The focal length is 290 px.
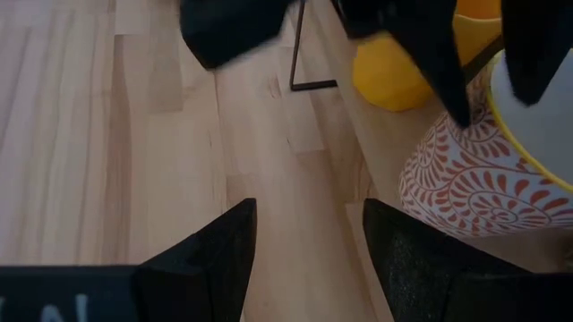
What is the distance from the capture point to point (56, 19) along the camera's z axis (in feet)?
1.443

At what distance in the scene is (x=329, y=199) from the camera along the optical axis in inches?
14.42

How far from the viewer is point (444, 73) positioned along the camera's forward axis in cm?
10.8

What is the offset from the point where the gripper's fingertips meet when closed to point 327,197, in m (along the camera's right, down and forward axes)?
(0.039, 0.023, 0.258)

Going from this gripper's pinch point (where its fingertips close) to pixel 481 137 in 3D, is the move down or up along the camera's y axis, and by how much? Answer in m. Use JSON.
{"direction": "up", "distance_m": 0.031}

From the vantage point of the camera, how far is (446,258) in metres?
0.063

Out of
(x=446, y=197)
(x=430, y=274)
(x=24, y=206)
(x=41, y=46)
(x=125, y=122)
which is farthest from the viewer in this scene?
(x=41, y=46)

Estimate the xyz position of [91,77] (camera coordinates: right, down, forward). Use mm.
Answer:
(-276, -122, 402)

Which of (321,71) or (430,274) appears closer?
(430,274)

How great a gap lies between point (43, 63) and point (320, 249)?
0.456 meters

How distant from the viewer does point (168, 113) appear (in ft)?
1.283

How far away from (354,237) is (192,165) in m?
0.217

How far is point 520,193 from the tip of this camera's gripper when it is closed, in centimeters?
9.2

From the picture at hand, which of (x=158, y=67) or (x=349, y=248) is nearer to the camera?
(x=349, y=248)

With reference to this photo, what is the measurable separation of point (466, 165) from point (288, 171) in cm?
25.2

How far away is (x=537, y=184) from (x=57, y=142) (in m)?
0.455

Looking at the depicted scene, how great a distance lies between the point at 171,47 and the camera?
0.442 meters

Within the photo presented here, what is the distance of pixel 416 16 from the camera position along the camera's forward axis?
0.088m

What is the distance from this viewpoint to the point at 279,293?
1.026 ft

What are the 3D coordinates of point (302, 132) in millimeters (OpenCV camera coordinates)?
(19, -43, 403)

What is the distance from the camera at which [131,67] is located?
417 millimetres

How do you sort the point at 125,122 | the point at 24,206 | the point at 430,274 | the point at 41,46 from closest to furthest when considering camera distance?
the point at 430,274 < the point at 24,206 < the point at 125,122 < the point at 41,46

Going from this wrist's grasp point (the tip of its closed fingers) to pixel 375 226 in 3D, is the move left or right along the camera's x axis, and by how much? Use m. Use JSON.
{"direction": "right", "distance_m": 0.018}

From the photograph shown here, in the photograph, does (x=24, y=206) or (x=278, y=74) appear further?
(x=278, y=74)

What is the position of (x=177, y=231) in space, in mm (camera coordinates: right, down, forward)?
(-126, 76, 327)

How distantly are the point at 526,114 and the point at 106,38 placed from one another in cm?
51.9
